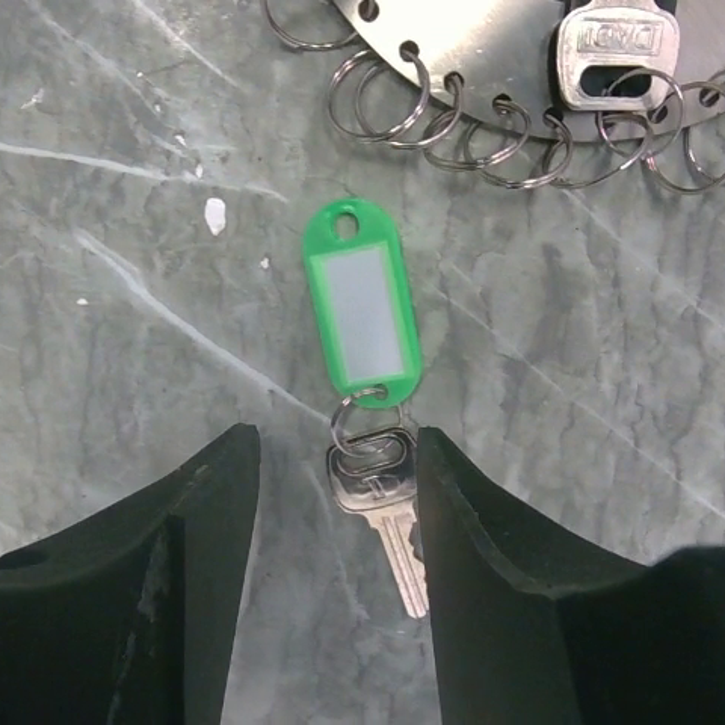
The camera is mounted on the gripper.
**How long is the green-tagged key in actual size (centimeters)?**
4.9

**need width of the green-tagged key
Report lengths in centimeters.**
2.1

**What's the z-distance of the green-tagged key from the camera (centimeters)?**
14.7

